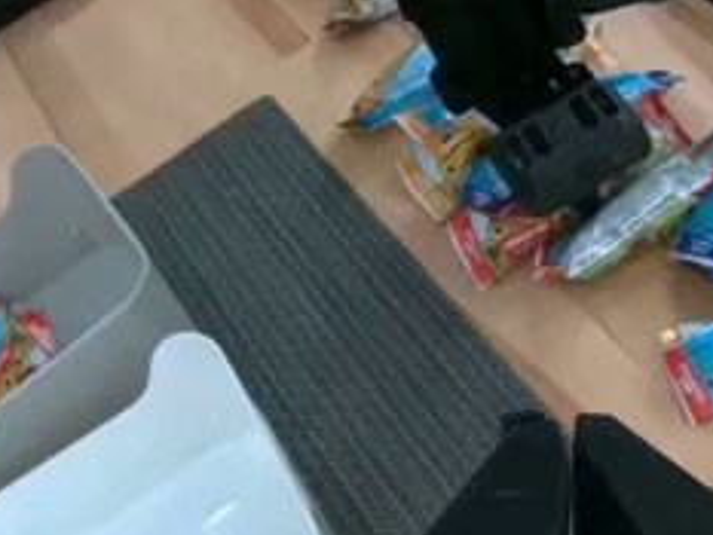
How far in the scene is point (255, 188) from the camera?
0.59m

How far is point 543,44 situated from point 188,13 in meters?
0.36

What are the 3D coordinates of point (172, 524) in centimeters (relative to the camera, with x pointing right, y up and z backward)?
(-8.3, -11.9, -47.4)

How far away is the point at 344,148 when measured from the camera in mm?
584

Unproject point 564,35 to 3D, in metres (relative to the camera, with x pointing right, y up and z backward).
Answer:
(0.088, 0.097, -0.412)

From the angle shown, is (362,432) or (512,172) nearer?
(512,172)

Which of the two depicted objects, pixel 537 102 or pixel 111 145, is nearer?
pixel 537 102

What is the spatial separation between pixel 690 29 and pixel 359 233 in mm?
220

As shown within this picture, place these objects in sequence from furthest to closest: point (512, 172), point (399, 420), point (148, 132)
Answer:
point (148, 132)
point (399, 420)
point (512, 172)

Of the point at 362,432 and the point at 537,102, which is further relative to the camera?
the point at 362,432

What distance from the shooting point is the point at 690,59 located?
53.7 cm

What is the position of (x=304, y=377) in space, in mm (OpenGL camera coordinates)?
(-24, -55, -501)

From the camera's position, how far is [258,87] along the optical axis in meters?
0.64

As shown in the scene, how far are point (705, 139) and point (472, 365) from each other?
0.525 feet

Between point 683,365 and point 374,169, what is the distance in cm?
21.8

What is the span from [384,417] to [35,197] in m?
0.23

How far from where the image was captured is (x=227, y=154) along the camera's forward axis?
0.61 m

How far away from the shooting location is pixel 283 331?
0.52 meters

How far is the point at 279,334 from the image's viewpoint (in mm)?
523

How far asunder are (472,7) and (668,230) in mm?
157

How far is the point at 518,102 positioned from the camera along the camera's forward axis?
416 mm

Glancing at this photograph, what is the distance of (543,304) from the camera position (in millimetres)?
480

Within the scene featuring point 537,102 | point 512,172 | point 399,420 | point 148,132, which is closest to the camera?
point 512,172
